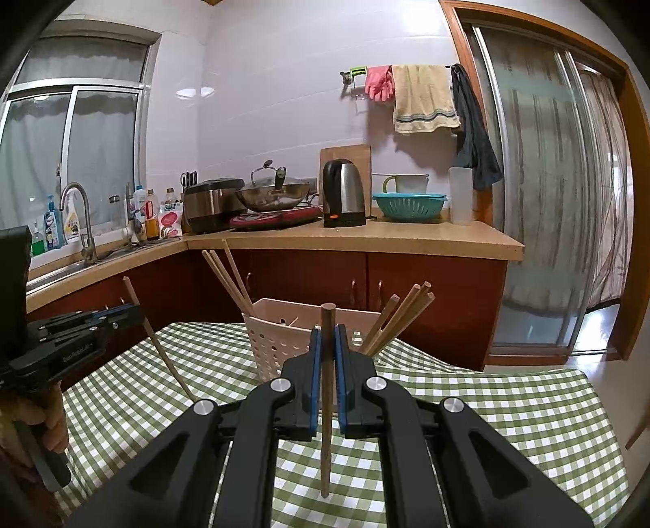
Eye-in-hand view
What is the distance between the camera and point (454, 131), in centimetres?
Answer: 83.3 centimetres or so.
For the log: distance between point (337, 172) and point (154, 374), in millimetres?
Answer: Roughly 752 millimetres.
